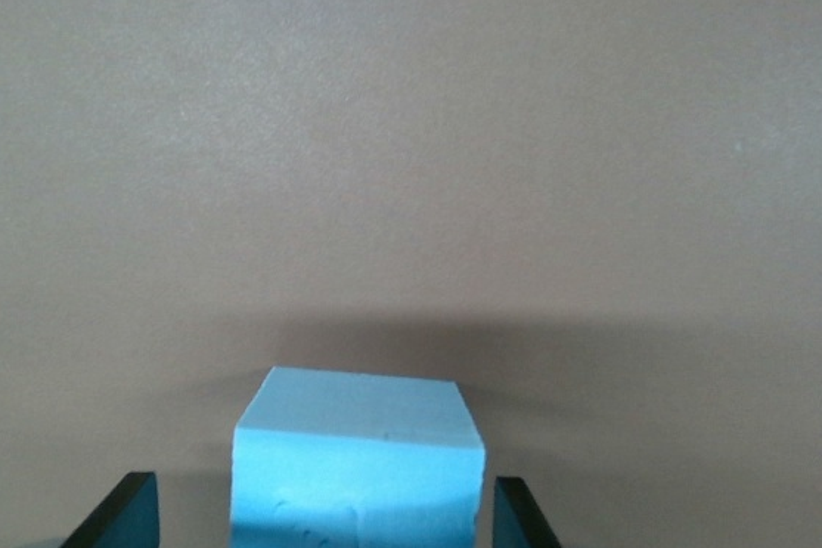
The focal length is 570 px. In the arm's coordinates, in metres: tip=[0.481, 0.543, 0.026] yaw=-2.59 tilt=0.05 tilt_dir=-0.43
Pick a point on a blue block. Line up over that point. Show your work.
Blue block: pixel (359, 468)
Going straight down, the gripper lands at: (330, 488)
Gap right in the image: about 0.010 m
Gap up in the image: about 0.021 m
Image right, in the arm's axes = (cos(yaw), sin(yaw)) = (cos(-2.59), sin(-2.59)) = (-0.852, -0.524)
Image up, in the arm's axes = (-sin(yaw), cos(yaw)) = (0.524, -0.852)
Move = gap right * image right + gap up * image up = 0.010 * (-0.852, -0.524) + 0.021 * (0.524, -0.852) = (0.002, -0.023) m
Target = tip + move = (0.481, 0.543) + (0.002, -0.023) = (0.483, 0.520) m
Distance to move = sqrt(0.002^2 + (-0.023)^2) = 0.023 m
Lined up before the move (within 0.02 m)? 0.023 >= 0.02, so no
